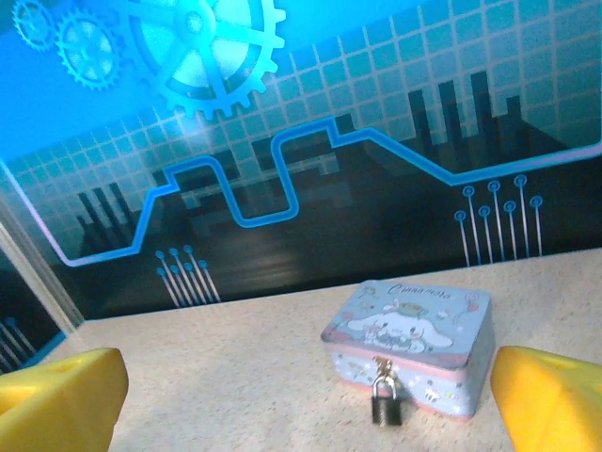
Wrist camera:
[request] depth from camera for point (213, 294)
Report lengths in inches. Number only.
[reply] 31.3
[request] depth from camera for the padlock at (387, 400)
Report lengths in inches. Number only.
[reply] 15.7
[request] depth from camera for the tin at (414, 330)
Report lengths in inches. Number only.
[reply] 16.3
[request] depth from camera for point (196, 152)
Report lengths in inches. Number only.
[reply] 25.9
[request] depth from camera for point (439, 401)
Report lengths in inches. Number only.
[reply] 15.1
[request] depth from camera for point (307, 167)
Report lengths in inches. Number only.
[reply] 24.5
